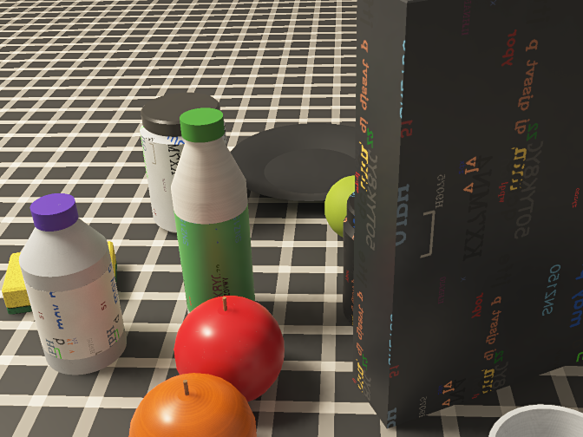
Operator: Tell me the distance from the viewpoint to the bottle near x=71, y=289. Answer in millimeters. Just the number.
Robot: 499
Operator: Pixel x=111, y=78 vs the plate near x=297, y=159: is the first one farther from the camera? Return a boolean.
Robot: True
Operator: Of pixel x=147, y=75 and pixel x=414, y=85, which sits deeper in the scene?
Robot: pixel x=147, y=75
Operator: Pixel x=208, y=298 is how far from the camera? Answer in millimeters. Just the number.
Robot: 549
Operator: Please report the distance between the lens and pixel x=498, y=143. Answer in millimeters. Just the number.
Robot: 400
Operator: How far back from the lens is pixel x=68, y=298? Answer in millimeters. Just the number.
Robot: 502
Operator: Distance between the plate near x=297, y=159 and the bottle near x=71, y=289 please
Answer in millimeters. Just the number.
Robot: 376
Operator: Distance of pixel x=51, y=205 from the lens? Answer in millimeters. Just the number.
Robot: 496
